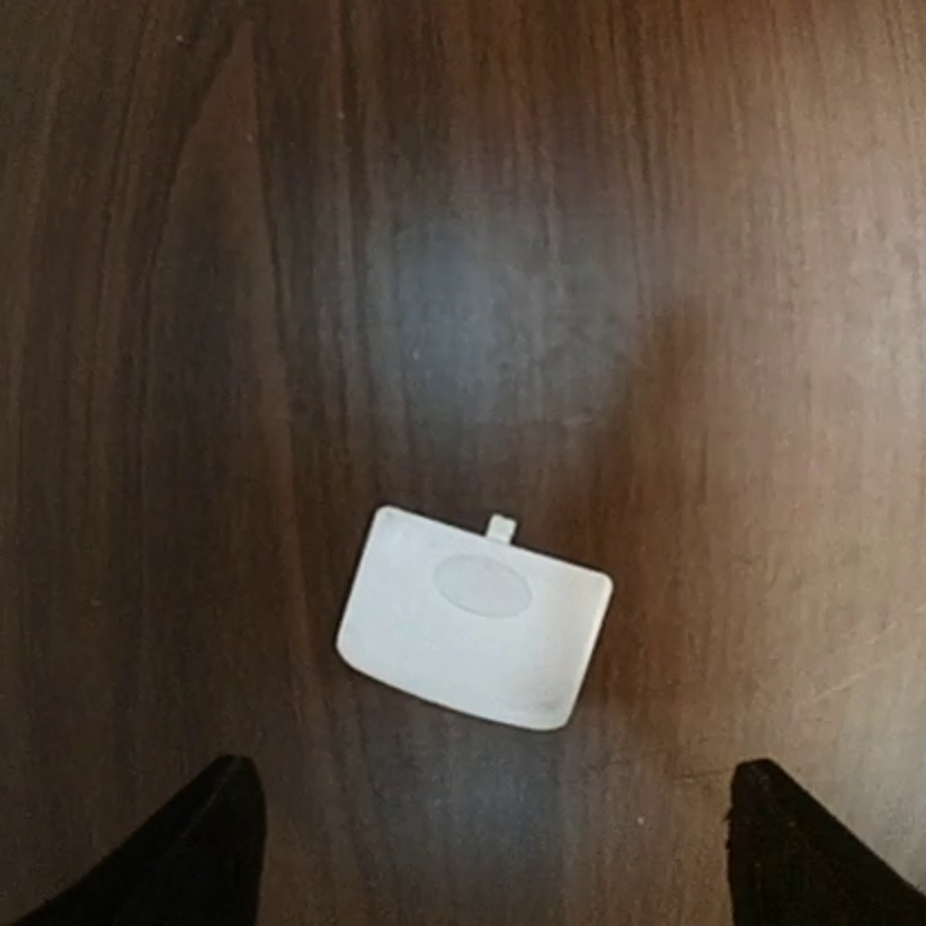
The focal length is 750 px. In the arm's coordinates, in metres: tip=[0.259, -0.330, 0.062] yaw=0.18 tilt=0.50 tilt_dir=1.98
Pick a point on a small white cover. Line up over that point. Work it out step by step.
Small white cover: at (475, 624)
Where the gripper would land: (524, 696)
Gap right in the picture ≈ -0.009 m
Gap up in the picture ≈ 0.015 m
Picture right, in the arm's axes = (cos(yaw), sin(yaw)) = (cos(0.18), sin(0.18)) = (0.984, 0.179)
Picture up, in the arm's axes = (-sin(yaw), cos(yaw)) = (-0.179, 0.984)
Move = gap right * picture right + gap up * picture up = -0.009 * (0.984, 0.179) + 0.015 * (-0.179, 0.984) = (-0.012, 0.013) m
Goal = tip + move = (0.259, -0.330) + (-0.012, 0.013) = (0.247, -0.317) m
Distance to move = sqrt((-0.012)^2 + 0.013^2) = 0.018 m
Lined up to begin with (within 0.02 m)? 0.018 < 0.02, so yes
